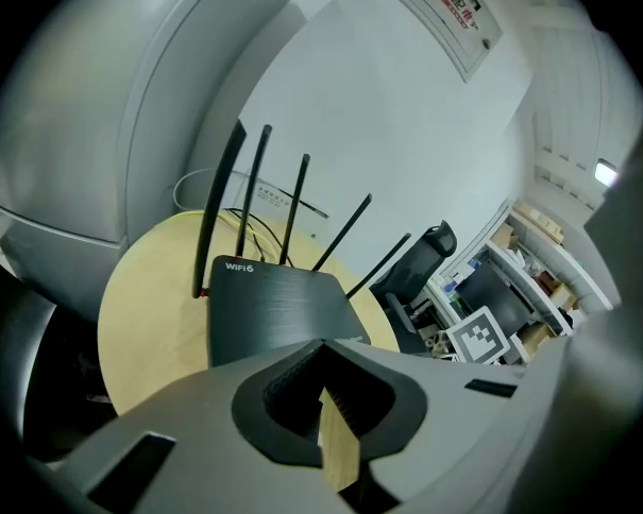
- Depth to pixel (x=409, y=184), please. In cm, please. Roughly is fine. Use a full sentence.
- The depth of pixel (x=409, y=184) is 57cm.
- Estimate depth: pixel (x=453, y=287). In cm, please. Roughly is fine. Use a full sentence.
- The camera is separated from pixel (x=453, y=287) by 125cm.
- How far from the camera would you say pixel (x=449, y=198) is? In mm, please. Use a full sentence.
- Pixel (x=449, y=198) lies at roughly 659mm from the camera.
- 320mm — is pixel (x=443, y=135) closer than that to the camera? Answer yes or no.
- no
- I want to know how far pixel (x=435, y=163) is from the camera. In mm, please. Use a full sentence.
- Pixel (x=435, y=163) sits 528mm from the camera.
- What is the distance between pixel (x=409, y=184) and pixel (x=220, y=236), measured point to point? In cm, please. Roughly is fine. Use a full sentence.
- The actual distance between pixel (x=409, y=184) and pixel (x=220, y=236) is close to 68cm.
